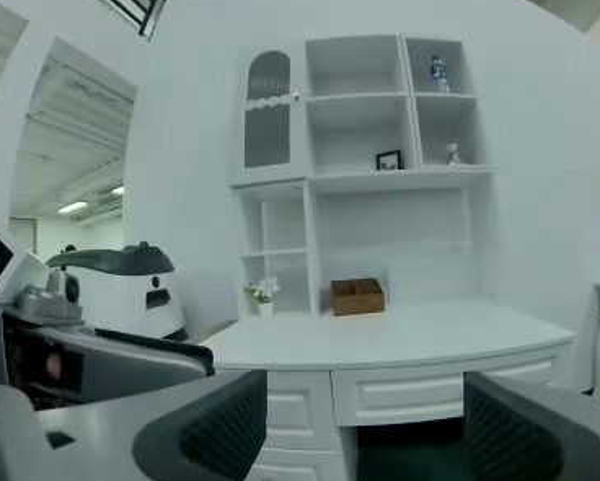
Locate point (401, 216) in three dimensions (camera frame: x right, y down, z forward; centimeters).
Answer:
(45.3, -11.5, 103.6)

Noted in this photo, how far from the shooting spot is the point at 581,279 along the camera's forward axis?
71.7cm

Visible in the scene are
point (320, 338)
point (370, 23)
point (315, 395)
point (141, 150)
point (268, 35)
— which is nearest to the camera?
point (315, 395)

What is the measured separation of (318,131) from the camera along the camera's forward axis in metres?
1.11

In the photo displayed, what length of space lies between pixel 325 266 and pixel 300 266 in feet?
0.37

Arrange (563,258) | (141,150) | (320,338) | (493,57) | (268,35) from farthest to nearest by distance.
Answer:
(141,150) > (268,35) > (493,57) > (563,258) > (320,338)

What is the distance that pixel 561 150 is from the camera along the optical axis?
0.77m

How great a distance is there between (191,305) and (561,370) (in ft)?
5.18

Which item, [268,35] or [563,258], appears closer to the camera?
[563,258]

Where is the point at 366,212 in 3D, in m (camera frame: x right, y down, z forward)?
(0.294, -0.128, 1.079)

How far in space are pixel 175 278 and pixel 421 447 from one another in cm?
145.3

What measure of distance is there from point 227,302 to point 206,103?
113.3 centimetres

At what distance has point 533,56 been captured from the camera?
2.647ft

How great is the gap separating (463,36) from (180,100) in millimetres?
1707

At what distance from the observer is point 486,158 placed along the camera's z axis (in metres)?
0.72

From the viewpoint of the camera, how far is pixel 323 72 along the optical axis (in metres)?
1.09

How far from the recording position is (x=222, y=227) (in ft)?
4.25

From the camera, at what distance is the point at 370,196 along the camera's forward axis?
1.07 meters

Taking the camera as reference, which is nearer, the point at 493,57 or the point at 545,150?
the point at 545,150

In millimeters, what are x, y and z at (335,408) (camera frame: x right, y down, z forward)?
(62, 369, 472)

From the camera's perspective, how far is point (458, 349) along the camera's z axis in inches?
16.80

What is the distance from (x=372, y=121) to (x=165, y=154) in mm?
1210

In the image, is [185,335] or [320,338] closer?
[320,338]
